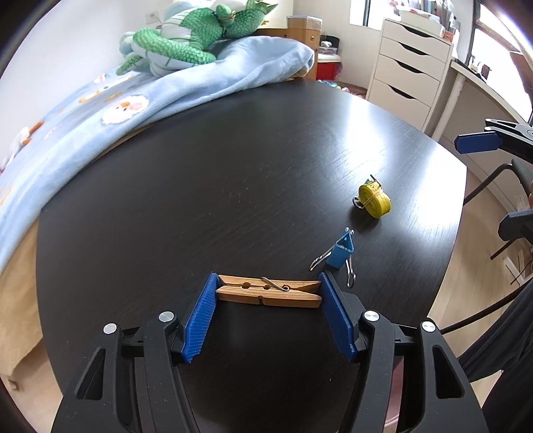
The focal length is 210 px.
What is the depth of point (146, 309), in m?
0.111
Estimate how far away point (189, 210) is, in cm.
15.8
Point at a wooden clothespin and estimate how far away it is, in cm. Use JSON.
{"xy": [263, 290], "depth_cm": 10.9}
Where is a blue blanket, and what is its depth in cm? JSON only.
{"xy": [256, 54], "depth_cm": 33.3}
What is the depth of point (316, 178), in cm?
17.9
